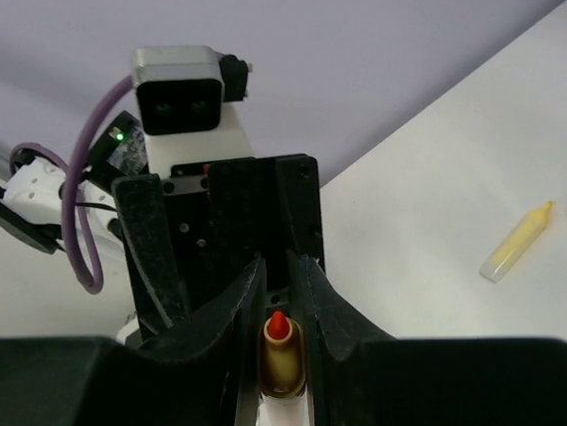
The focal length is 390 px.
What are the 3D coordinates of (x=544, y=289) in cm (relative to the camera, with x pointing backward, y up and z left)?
(-35.1, -7.0, -24.2)

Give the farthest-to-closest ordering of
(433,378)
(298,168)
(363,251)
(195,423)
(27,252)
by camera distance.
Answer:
1. (27,252)
2. (363,251)
3. (298,168)
4. (195,423)
5. (433,378)

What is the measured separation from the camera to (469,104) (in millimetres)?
583

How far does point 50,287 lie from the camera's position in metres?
0.889

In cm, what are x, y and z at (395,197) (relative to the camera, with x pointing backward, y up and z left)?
(-57.8, 2.3, -16.6)

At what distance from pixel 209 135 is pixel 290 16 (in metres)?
0.445

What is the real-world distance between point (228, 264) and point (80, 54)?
0.552 metres

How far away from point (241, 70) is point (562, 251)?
34.2 cm

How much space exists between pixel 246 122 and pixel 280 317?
2.027 ft

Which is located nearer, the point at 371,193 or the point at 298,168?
the point at 298,168

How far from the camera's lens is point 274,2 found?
57.9cm

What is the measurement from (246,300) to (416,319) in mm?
377

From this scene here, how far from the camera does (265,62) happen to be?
631 millimetres

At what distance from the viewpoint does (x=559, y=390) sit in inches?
1.19

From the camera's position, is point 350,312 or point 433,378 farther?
point 350,312

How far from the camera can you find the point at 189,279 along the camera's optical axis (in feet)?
0.715

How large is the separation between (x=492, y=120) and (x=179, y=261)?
487mm

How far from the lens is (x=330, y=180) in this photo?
0.772 metres

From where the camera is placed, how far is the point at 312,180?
0.218 metres

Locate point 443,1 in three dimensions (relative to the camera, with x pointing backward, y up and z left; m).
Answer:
(-0.584, 0.321, -0.243)

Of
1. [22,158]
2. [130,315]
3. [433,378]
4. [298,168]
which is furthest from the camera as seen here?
[130,315]

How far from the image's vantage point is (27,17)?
1.897 ft
